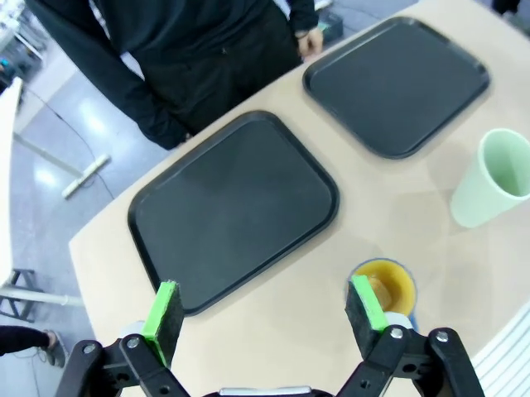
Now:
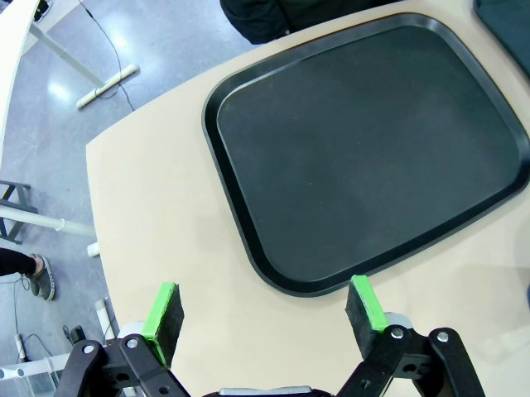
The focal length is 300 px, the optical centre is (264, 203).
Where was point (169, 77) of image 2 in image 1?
[136, 161]
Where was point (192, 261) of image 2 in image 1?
[135, 304]
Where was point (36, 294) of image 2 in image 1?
[53, 364]
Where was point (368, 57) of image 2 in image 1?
[218, 159]
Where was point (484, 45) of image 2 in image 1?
[308, 115]
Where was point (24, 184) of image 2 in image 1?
[28, 270]
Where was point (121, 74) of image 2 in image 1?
[96, 163]
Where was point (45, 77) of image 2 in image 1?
[31, 172]
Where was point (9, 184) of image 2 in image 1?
[15, 271]
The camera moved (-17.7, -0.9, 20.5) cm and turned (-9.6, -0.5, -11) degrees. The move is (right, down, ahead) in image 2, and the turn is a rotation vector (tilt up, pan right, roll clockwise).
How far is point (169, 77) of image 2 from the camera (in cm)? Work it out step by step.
In image 1: (136, 161)
Lens distortion: too large to triangulate
Estimated depth ≈ 149.7 cm
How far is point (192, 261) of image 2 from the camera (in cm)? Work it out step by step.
In image 1: (135, 304)
Lens distortion: too large to triangulate
Estimated depth ≈ 30.8 cm
